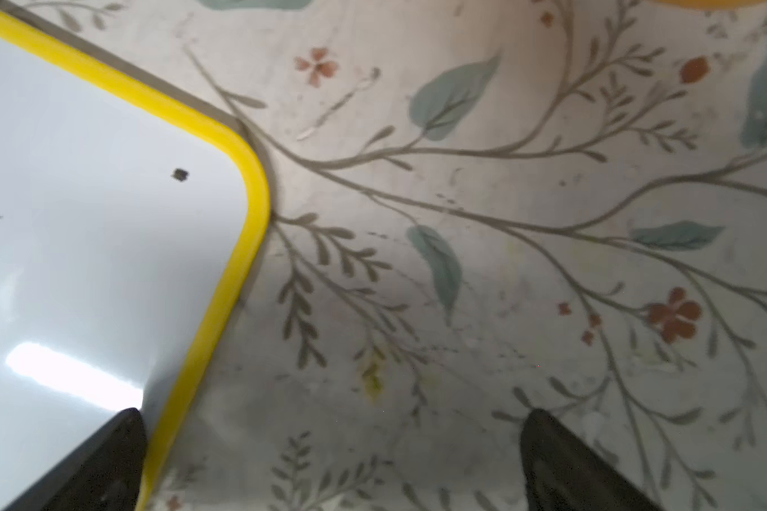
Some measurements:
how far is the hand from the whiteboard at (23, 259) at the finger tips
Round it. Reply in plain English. Right now, the whiteboard at (23, 259) is 9 cm from the gripper tips.
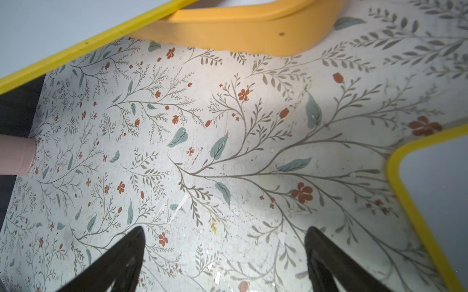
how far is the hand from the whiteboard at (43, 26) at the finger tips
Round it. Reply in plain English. Right now, the whiteboard at (43, 26) is 26 cm from the gripper tips.
